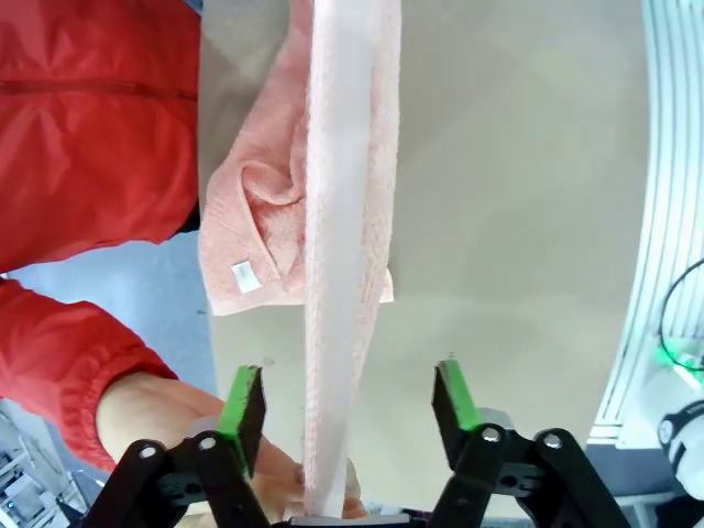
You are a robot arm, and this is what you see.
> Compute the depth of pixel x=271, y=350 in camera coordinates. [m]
0.585
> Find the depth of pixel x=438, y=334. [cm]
50.9
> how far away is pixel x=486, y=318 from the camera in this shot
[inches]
19.1
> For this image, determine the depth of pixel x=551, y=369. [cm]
47.8
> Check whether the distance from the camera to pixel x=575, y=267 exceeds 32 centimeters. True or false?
true
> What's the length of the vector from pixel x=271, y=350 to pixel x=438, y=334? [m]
0.249
